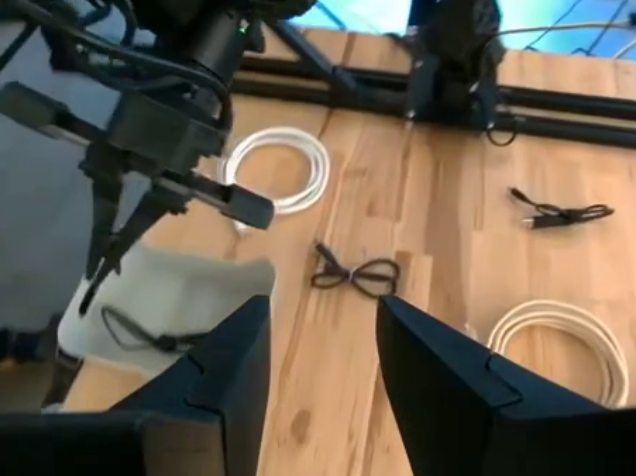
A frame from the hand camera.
Give the depth of the bin at (116, 318) relative to the camera. Use centimeters. No need to be exact. 50 cm
what's the real distance the bin at (116, 318) to the spot at pixel (30, 326)
Use centimeters. No need to be exact. 115 cm
Let me know the depth of the spot at pixel (358, 451). Use centimeters. No need to be exact. 45 cm
How far into the scene is the spot at pixel (336, 217), counting from the camera (centimeters)? No need to be exact. 59 cm
Which is at less depth: the spot at pixel (569, 26) or the spot at pixel (471, 26)? the spot at pixel (471, 26)
Between the spot at pixel (30, 326) and the spot at pixel (553, 179), which is nearer the lens? the spot at pixel (553, 179)
What's the range from the camera to the spot at pixel (581, 203) (centimeters)? No need to be exact. 60 cm
